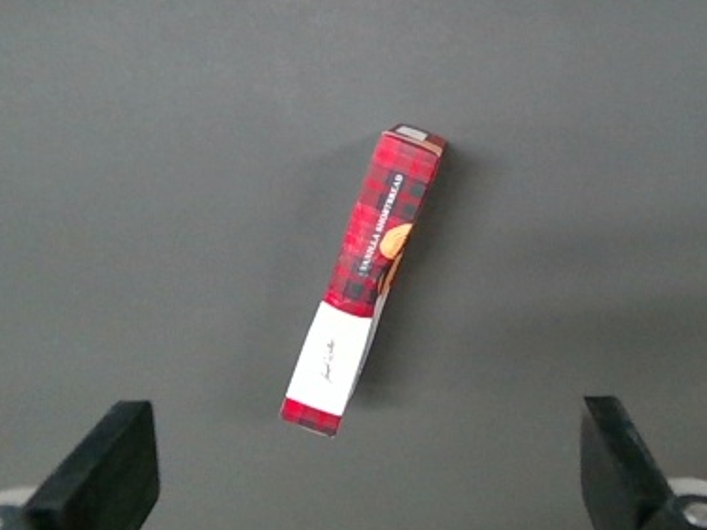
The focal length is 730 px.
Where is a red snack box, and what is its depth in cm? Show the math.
Location: (405, 160)
Endpoints: (335, 268), (388, 288)
Apparent size = √((388 - 335)² + (288 - 268)²) = 57 px
Actual size ≈ 4.1 cm
Distance from the camera = focal length × actual size / apparent size = 730 × 4.1 / 57 = 52.5 cm
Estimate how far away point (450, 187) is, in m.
0.56
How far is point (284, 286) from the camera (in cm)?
57.5
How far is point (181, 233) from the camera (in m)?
0.57
